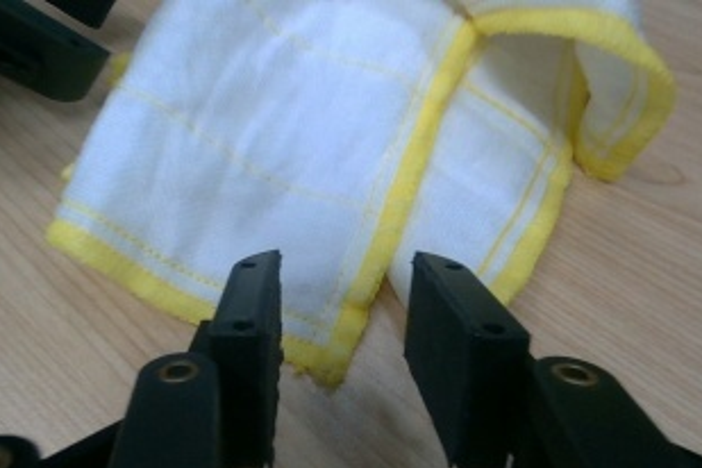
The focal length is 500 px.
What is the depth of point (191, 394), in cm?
6.3
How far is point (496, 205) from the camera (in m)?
0.145
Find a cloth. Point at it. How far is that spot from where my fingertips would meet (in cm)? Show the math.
Where the fingertips would meet: at (335, 301), depth ≈ 11.2 cm
Cloth: at (294, 146), depth ≈ 14.8 cm
Ahead = object depth - fingertip depth = 14.8 - 11.2 = 3.6 cm
Right of the fingertips ≈ -1.0 cm
Down from the fingertips ≈ -4.4 cm
Distance = sqrt(ahead^2 + right^2 + down^2) = sqrt(3.6^2 + (-1.0)^2 + (-4.4)^2) = 5.8 cm
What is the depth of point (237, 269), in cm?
9.3
